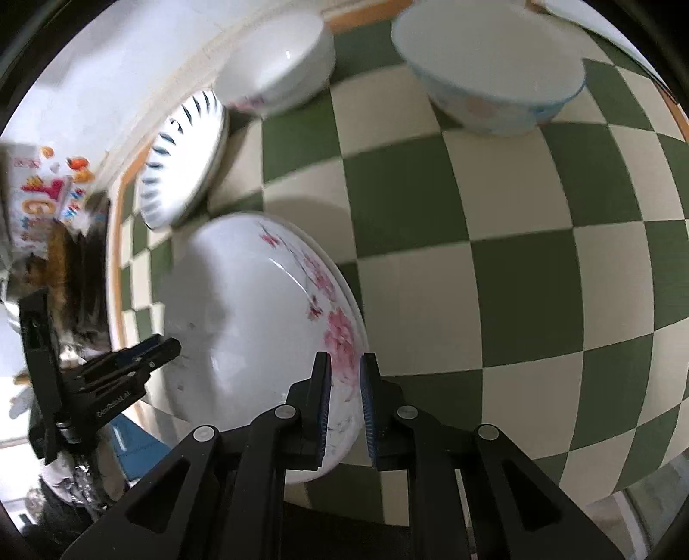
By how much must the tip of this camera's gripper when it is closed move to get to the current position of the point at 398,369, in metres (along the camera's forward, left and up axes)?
(0.039, -0.035, -0.014)

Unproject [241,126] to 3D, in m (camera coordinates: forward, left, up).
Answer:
(0.220, 0.103, 0.168)

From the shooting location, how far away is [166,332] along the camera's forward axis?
0.666ft

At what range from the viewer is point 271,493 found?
0.147 ft

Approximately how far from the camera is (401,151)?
0.530ft

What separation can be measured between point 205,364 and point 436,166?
0.24 m

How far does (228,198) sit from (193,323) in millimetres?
119

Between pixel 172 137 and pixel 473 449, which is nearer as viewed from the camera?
pixel 473 449

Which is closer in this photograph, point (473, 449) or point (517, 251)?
point (473, 449)

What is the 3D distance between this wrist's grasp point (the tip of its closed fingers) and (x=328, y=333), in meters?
0.03

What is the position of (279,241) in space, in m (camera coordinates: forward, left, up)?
(0.155, 0.038, 0.030)

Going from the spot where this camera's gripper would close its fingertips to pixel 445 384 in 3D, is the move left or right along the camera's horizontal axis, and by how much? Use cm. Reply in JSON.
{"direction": "right", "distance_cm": 6.4}

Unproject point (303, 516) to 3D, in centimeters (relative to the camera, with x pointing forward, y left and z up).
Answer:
(19.5, 3.9, -22.3)

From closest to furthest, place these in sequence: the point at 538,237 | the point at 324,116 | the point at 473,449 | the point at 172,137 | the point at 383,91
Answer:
the point at 473,449
the point at 538,237
the point at 383,91
the point at 324,116
the point at 172,137

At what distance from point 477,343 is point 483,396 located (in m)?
0.04

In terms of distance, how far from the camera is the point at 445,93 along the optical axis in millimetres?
102

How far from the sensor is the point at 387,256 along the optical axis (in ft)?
0.55

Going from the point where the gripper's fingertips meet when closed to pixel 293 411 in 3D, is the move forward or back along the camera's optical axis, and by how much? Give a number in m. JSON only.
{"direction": "back", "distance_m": 0.054}

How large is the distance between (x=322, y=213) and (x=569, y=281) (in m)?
0.17

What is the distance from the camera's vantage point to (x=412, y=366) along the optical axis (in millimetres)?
165

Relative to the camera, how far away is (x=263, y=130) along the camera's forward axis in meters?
0.21

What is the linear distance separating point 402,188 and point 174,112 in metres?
0.32

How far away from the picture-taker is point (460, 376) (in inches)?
5.98

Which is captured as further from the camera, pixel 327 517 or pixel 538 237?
pixel 327 517

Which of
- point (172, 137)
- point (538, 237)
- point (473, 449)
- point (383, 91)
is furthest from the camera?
point (172, 137)

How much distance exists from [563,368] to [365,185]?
182 mm

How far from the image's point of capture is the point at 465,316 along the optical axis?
0.494ft
